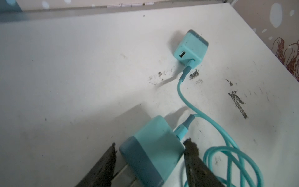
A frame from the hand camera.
Euclidean distance, fingertips → the teal plug at (155, 137)? Reply in plain English.

Estimated at 16 millimeters.

